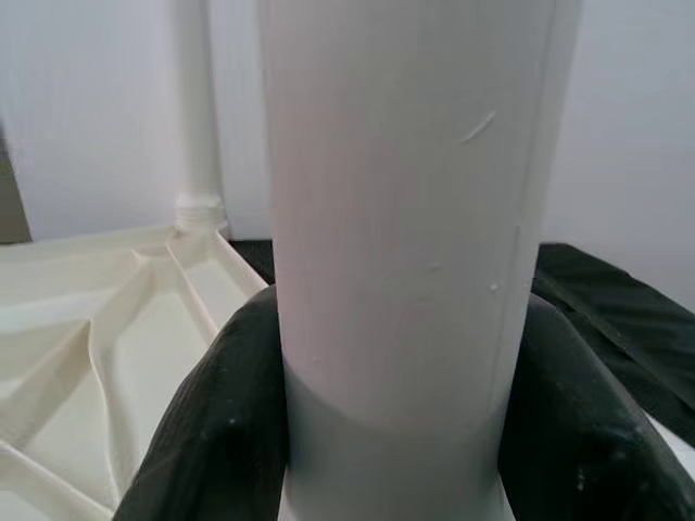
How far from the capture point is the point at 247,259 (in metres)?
0.399

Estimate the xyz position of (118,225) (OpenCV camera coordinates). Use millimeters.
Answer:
(-197, -26, 379)

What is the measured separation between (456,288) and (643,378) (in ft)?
1.229

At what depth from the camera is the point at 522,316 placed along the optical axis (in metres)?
0.062

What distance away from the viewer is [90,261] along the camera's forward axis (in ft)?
1.251

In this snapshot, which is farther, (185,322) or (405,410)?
(185,322)

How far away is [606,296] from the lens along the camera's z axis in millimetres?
432

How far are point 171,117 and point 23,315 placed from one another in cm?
21.4

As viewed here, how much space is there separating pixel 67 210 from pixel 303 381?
39.4 cm

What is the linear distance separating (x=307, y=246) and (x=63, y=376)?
324mm

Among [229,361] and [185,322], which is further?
[185,322]

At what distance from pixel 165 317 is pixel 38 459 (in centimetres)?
13.5

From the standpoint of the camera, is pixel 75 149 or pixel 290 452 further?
pixel 75 149

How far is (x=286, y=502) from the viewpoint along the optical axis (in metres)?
0.074

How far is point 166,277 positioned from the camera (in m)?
0.381

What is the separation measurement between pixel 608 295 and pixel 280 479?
1.486ft

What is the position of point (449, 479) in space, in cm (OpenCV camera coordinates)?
(1.5, 3.2, 6.4)

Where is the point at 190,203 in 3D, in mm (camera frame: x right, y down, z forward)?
(-134, -45, 376)

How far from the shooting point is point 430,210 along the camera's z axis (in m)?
0.053

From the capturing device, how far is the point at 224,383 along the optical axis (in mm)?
59

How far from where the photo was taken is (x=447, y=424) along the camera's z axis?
0.060 metres
